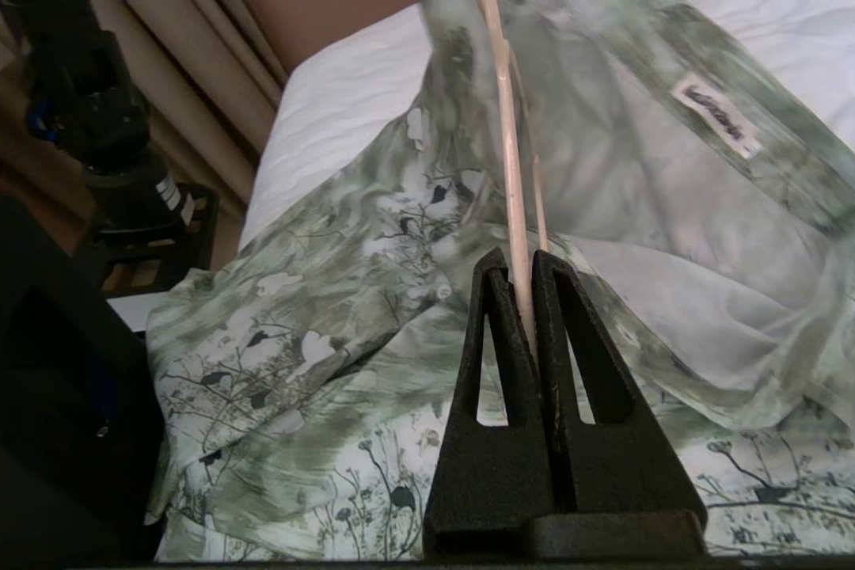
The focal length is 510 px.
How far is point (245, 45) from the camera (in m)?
1.28
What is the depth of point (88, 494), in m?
0.33
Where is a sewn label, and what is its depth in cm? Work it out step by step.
Position in the image: (701, 97)
Opposite edges: (682, 80), (759, 150)
Size in the image = √((759 - 682)² + (150 - 80)²) = 104 px
Physical size ≈ 5.3 cm
Distance = focal length × physical size / size in the image = 510 × 5.3 / 104 = 26.0 cm
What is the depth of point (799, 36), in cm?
41.6
